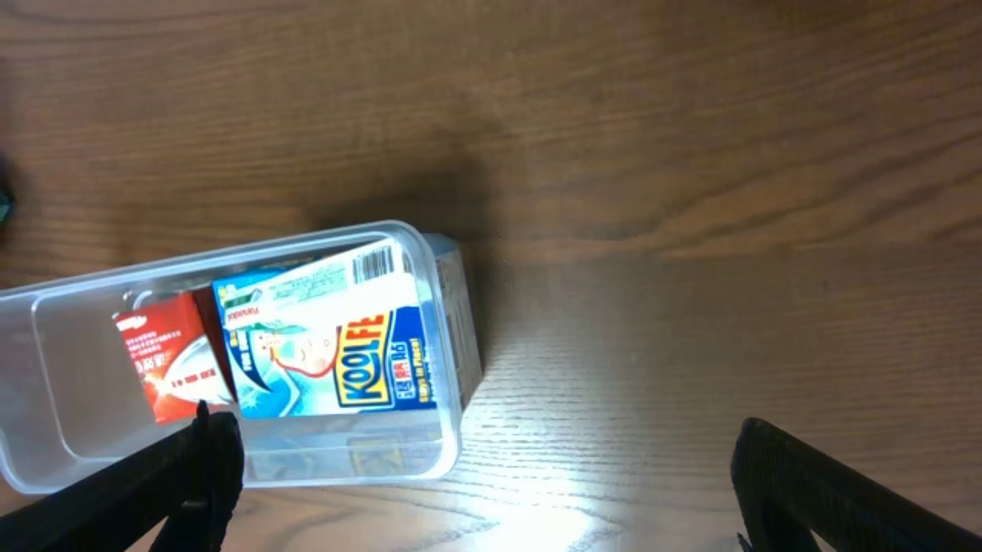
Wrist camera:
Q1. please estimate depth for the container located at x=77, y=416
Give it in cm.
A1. 35.9

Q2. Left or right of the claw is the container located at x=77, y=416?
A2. left

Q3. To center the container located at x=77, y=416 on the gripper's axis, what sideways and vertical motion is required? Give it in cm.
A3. left by 29.9; down by 17.2

